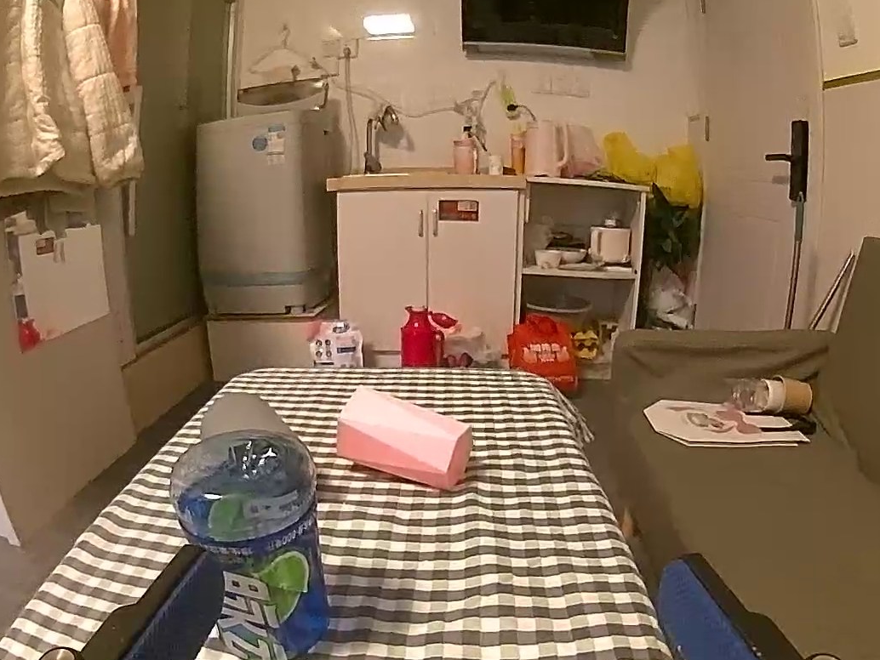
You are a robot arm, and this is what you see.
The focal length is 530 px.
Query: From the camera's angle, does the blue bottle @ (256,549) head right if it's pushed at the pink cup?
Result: Yes
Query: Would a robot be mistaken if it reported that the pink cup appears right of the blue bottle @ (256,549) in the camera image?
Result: No
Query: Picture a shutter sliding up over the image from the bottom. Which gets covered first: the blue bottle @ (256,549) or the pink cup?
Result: The blue bottle
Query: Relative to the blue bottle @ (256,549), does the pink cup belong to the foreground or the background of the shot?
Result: The background
